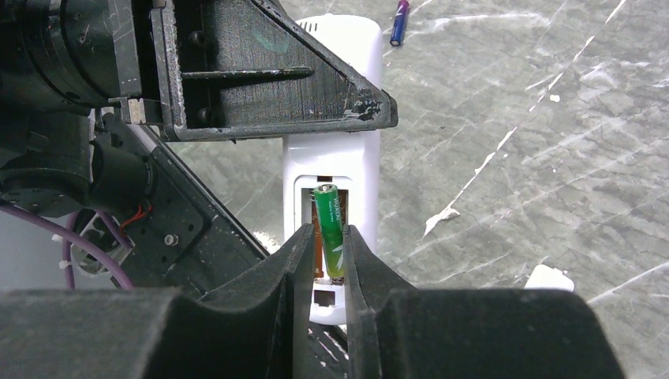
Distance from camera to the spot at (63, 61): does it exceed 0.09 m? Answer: Yep
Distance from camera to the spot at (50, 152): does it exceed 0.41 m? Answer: Nope
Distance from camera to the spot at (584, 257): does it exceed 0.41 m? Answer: Nope
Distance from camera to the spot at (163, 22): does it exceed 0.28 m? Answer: Nope
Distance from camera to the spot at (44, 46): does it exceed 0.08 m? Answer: Yep
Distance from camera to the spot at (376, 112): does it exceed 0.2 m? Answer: Nope
